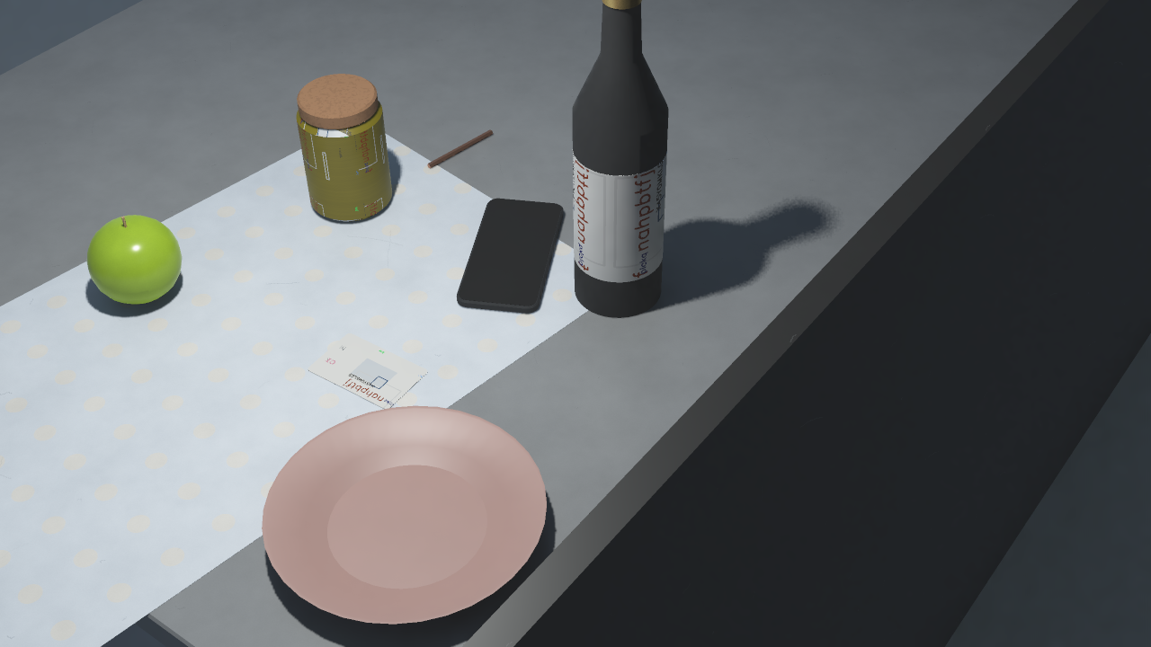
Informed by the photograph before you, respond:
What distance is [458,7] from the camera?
1.612 metres

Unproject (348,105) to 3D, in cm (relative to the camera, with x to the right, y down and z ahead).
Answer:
(-20.0, -19.2, 125.3)

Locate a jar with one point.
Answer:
(343,146)

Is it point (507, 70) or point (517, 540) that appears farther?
point (507, 70)

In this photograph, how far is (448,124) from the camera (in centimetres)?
143.9

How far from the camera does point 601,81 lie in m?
1.086

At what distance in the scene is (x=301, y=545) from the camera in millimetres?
1023

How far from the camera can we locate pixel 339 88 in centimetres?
127.4

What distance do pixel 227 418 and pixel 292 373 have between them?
2.67 inches

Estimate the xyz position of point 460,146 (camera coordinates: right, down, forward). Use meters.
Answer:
(-0.113, -0.175, 1.402)

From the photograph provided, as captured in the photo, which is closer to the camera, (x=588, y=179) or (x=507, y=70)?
(x=588, y=179)

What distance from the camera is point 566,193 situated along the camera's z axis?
4.434 ft

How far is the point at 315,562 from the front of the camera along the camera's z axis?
1.015m

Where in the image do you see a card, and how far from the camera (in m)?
(368, 370), 1.173 m

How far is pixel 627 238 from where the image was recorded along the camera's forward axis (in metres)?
1.161

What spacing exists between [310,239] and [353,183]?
0.067 meters

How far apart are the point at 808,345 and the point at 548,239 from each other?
0.457 metres

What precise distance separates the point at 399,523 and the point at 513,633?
0.368 m
